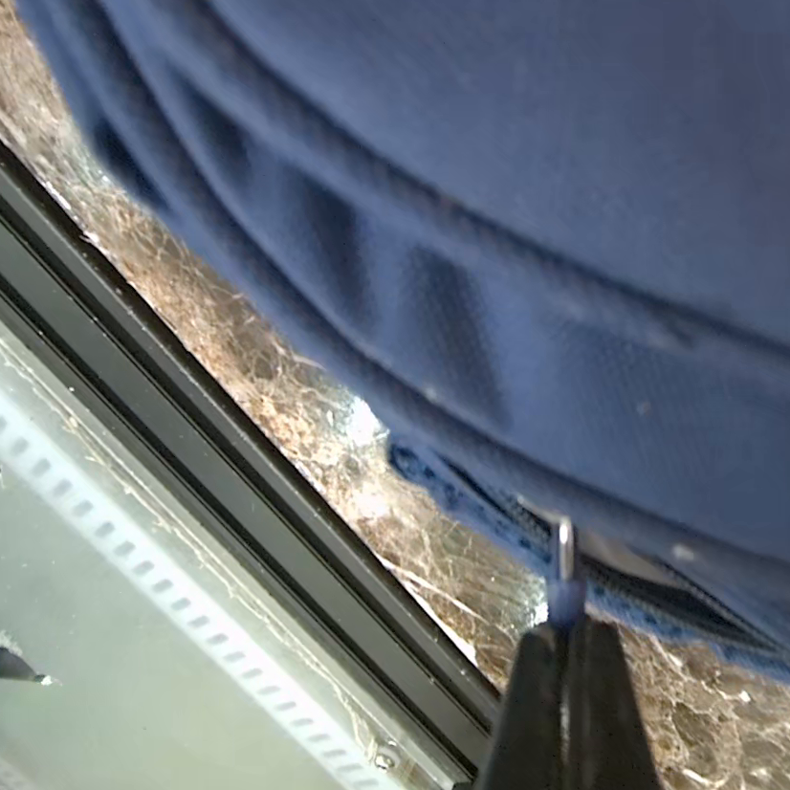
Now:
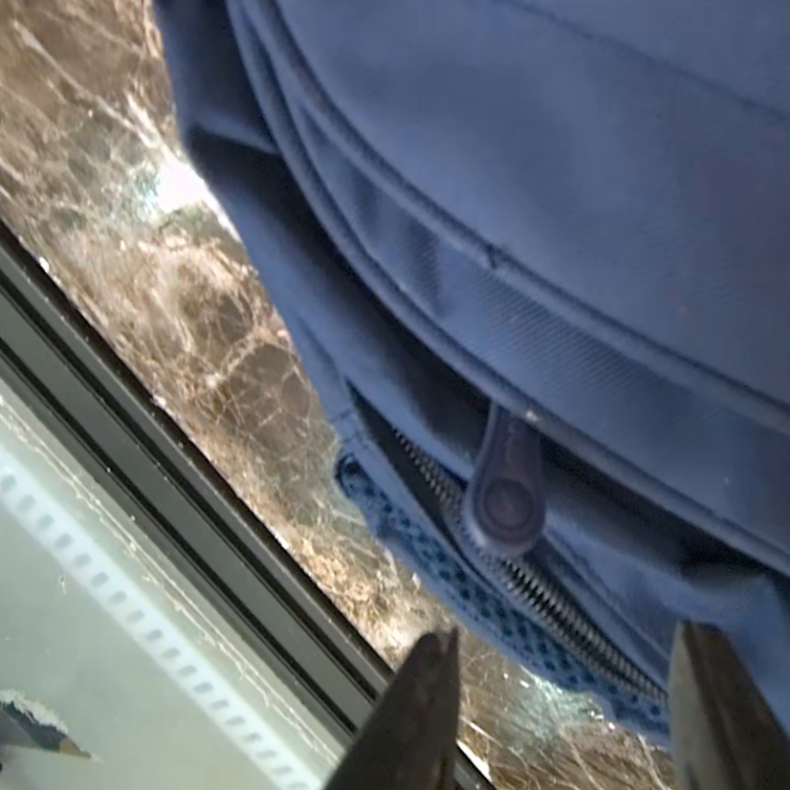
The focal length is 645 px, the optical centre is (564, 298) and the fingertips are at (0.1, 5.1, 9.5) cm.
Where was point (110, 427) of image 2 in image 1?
[40, 279]
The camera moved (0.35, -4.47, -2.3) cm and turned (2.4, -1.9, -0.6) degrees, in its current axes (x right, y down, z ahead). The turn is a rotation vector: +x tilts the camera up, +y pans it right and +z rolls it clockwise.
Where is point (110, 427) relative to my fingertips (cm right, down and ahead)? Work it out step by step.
Match in image 1: (40, 279)
Lens distortion: small, but non-square pixels can throw off triangulation
Depth by eye ≈ 24.1 cm
Right of the camera ≈ -17.0 cm
Down from the camera ≈ 4.5 cm
Offset = (right, down, depth) - fingertips = (-17.0, 4.5, 24.1) - (0.1, 5.1, 9.5) = (-17.1, -0.6, 14.6) cm
Between the fingers? no
